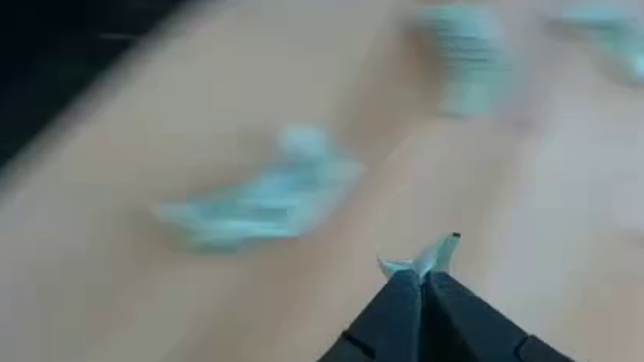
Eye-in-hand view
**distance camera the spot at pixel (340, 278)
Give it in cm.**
~16.4 centimetres.

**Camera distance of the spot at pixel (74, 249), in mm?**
~156 millimetres.

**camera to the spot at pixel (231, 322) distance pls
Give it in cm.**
~15.3 centimetres.

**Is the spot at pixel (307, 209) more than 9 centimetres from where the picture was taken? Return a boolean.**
True

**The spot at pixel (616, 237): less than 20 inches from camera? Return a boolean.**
True

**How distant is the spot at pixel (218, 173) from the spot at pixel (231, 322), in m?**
~0.049 metres.

